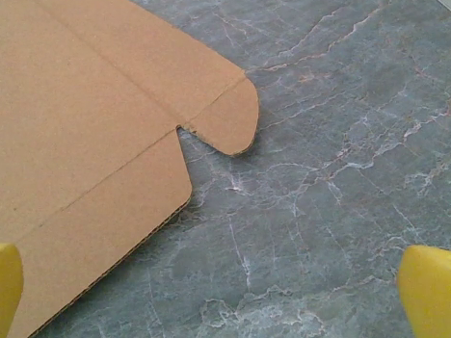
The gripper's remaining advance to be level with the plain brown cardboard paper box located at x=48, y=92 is 16.3 centimetres.
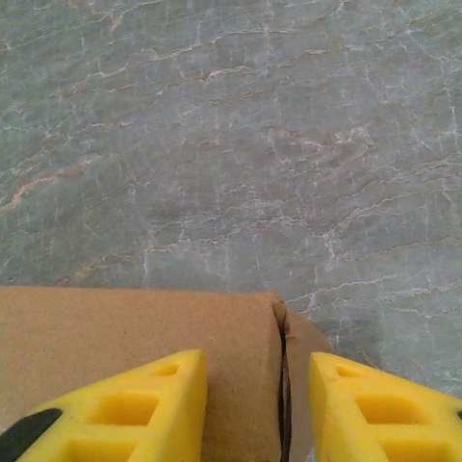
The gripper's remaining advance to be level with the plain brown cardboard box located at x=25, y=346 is 2.5 centimetres.
